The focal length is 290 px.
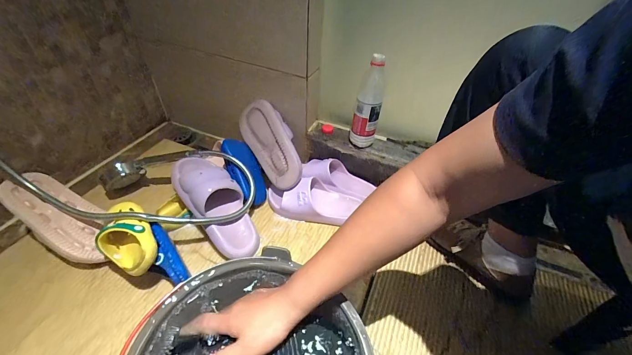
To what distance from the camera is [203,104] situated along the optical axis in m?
0.927

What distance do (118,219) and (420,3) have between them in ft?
2.375

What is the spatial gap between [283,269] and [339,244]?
0.131 meters

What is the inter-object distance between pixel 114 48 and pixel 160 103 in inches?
7.84

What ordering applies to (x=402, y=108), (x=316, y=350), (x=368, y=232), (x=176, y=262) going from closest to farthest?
(x=368, y=232), (x=316, y=350), (x=176, y=262), (x=402, y=108)

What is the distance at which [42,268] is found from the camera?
1.867 feet

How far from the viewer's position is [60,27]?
63.1 cm

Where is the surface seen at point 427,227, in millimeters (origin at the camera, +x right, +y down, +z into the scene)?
(124, 56, 320)

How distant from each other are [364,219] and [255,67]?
54.5 centimetres

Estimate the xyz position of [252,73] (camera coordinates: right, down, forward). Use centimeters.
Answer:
(-16.6, -27.2, 75.2)

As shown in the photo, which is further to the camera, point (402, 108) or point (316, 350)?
point (402, 108)

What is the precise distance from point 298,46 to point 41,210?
0.608m

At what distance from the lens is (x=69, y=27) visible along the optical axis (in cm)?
64.8

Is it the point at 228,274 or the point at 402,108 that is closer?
the point at 228,274

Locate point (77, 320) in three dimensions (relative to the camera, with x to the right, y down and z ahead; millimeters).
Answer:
(-425, 255, 516)

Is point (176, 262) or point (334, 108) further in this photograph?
point (334, 108)

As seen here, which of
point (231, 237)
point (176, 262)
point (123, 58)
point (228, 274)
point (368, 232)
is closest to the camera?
point (368, 232)

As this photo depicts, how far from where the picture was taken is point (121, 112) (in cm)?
82.4

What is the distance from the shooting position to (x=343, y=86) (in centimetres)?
75.5

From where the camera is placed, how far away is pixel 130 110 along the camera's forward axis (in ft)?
2.782

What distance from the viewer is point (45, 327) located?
0.502 meters

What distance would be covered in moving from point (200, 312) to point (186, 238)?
300 mm

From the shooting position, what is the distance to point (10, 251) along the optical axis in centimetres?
58.1
